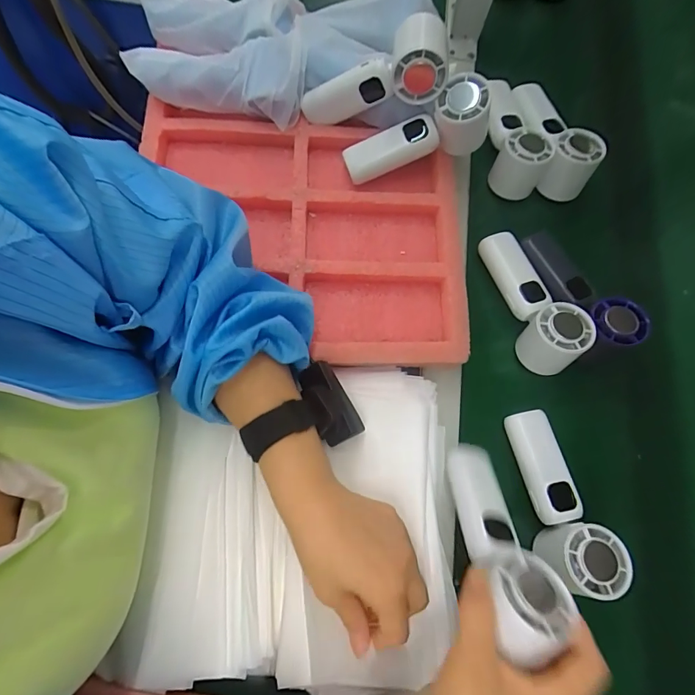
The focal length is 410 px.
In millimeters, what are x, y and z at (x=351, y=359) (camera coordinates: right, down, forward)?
(4, 11, 382)

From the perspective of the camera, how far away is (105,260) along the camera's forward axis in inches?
8.84

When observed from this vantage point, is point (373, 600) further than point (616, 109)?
No

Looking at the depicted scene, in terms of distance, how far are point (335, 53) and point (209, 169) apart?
18.3cm

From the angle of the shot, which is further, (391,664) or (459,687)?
(391,664)

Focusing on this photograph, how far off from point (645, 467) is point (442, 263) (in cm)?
28.8

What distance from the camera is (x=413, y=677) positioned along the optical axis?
12.58 inches

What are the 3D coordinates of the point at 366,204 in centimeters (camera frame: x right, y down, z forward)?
(2.0, -15.1, 42.9)

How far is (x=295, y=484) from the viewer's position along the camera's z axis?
29.8 cm

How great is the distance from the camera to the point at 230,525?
13.33 inches

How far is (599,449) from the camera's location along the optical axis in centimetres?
42.2

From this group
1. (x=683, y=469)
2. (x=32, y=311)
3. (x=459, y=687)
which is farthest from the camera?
(x=683, y=469)

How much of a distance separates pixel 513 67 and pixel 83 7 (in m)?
0.66

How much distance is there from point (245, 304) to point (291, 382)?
2.96 inches

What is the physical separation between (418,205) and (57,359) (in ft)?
1.16

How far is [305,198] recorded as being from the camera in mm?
420

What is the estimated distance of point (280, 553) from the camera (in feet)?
1.10

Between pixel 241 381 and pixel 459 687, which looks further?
pixel 241 381

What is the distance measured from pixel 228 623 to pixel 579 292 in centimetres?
43.8

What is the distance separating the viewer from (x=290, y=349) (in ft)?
1.05

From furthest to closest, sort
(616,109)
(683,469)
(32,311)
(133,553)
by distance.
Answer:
(616,109), (683,469), (133,553), (32,311)

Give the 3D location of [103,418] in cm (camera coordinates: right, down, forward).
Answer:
(-14.7, 4.3, 24.4)

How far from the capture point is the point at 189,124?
1.435 ft
